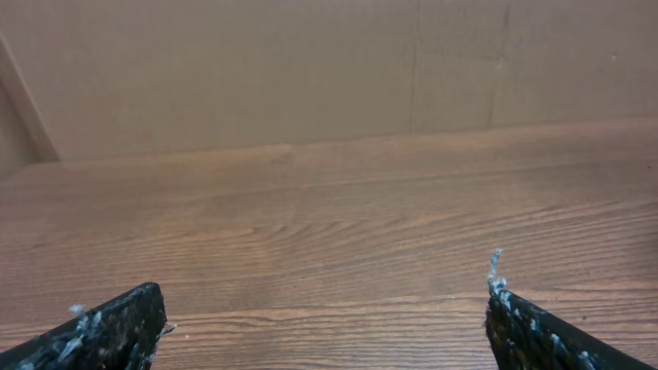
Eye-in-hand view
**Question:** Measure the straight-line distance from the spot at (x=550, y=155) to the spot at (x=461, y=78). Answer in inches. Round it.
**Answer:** approximately 7 inches

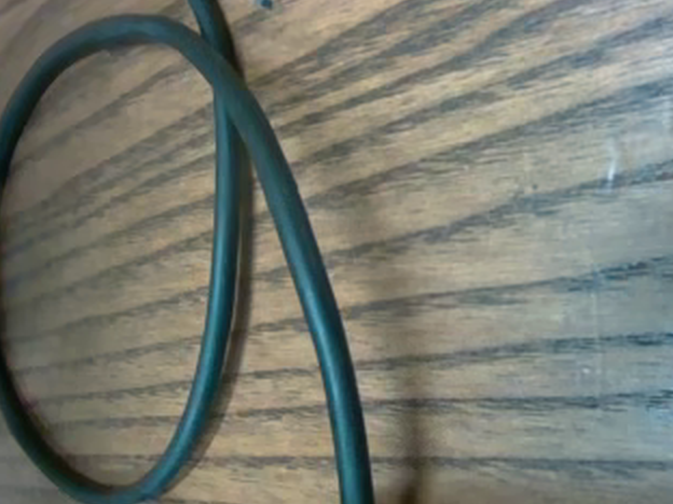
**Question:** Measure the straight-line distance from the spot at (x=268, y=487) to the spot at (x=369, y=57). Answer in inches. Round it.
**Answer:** approximately 3 inches

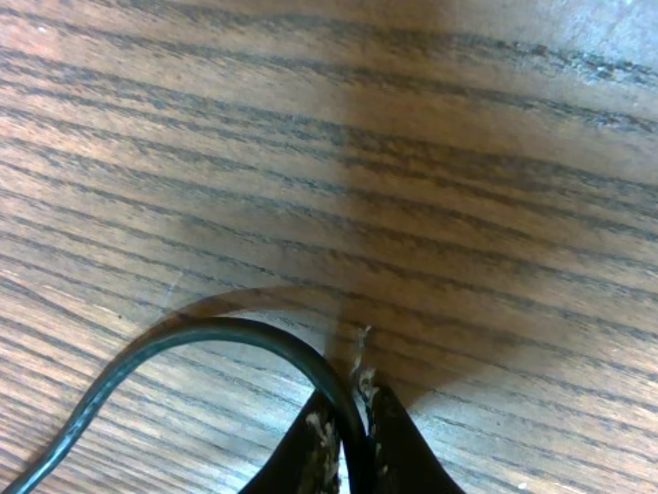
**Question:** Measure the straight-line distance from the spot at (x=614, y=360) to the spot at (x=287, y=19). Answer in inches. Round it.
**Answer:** approximately 3 inches

